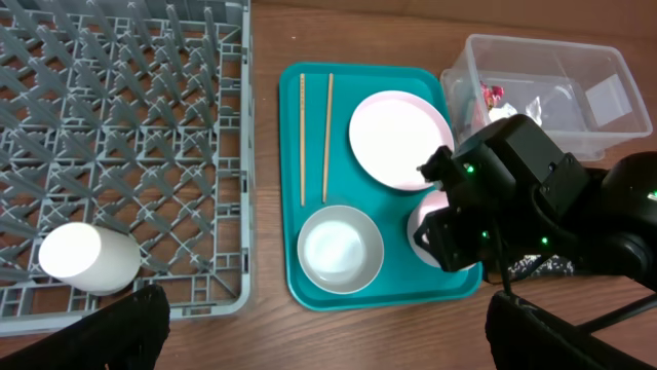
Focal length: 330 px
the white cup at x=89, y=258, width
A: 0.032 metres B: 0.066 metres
B
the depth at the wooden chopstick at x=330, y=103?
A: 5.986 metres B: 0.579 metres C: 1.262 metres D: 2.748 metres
B
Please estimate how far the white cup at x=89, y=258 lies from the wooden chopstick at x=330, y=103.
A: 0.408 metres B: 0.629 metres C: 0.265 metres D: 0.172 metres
A
